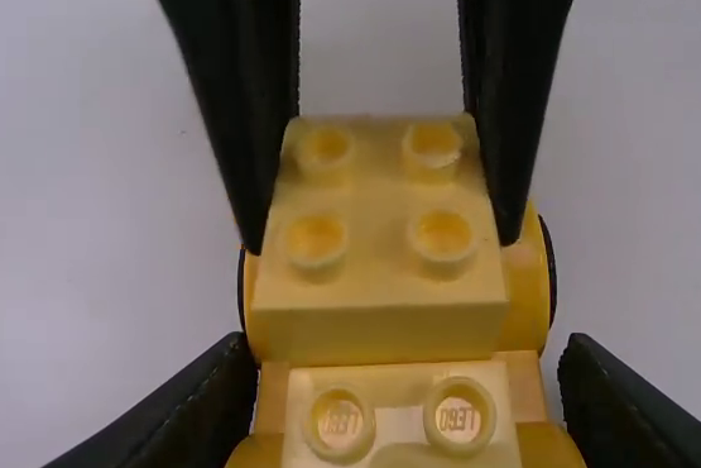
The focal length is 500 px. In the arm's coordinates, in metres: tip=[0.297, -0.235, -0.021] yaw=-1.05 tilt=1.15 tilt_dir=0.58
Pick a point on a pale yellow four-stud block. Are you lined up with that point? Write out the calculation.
Pale yellow four-stud block: at (380, 285)
Going straight down, the gripper lands at: (403, 362)
Gap right in the image ≈ 0.001 m
Gap up in the image ≈ 0.000 m
Image right, in the arm's axes = (cos(yaw), sin(yaw)) = (cos(-1.05), sin(-1.05)) = (0.498, -0.867)
Image up, in the arm's axes = (-sin(yaw), cos(yaw)) = (0.867, 0.498)
Move = gap right · image right + gap up · image up = 0.001 · (0.498, -0.867) + 0.000 · (0.867, 0.498) = (0.000, -0.001) m
New position = tip + move = (0.297, -0.235) + (0.000, -0.001) = (0.297, -0.236) m
Distance to move = √(0.000² + (-0.001)²) = 0.001 m
Lined up (within 0.02 m)? 0.001 < 0.02, so yes
